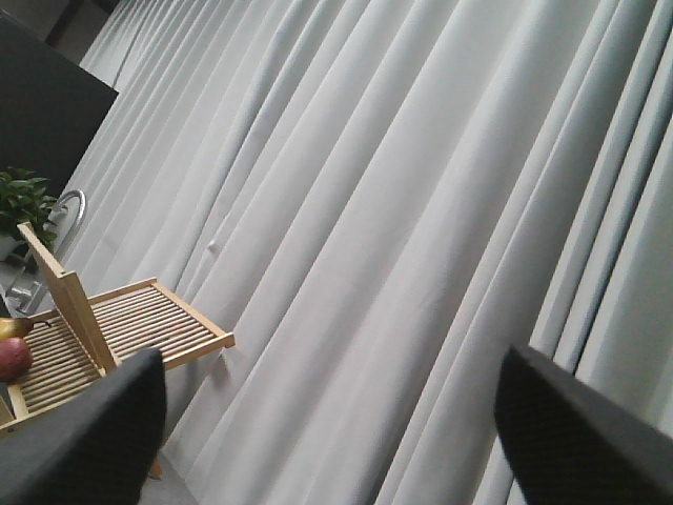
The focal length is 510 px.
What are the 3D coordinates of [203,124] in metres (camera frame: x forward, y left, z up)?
(1.622, 0.430, 0.366)

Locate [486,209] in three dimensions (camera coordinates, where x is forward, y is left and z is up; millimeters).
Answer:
(736, -208, 45)

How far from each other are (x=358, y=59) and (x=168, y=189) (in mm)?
833

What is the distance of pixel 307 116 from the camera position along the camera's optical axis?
1.098 m

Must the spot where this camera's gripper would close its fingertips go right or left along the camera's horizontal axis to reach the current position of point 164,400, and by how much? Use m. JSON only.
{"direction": "left", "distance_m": 0.040}

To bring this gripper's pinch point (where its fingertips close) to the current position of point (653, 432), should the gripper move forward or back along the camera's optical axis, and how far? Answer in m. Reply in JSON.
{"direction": "back", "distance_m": 0.036}

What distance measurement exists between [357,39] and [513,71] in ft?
1.365

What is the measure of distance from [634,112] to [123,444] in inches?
27.20

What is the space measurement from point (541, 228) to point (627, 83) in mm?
211

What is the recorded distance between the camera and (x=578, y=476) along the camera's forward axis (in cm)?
8.6

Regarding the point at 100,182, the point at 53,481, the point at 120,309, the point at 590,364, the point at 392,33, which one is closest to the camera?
the point at 53,481

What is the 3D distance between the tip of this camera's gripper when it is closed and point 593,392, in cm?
5.1

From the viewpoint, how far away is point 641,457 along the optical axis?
0.073 meters

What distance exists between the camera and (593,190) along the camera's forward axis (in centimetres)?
62.8

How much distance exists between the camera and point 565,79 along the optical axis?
0.717 m

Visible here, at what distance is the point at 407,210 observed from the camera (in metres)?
0.844

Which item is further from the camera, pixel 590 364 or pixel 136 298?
pixel 136 298

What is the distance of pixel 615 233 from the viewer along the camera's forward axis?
0.594 metres

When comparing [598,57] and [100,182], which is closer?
[598,57]

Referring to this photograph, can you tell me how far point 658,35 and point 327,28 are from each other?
2.749 ft

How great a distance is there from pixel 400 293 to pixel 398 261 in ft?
0.272

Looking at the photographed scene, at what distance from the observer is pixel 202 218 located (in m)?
1.344

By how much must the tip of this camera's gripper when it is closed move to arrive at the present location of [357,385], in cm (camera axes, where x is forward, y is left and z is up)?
(65.0, -2.4, -18.2)

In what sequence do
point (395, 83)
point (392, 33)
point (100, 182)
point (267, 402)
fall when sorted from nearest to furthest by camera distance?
point (267, 402) → point (395, 83) → point (392, 33) → point (100, 182)

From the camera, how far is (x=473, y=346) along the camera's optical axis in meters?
0.652

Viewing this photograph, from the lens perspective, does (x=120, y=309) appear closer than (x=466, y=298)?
No

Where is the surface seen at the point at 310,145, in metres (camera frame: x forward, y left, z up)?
(1.073, 0.062, 0.200)
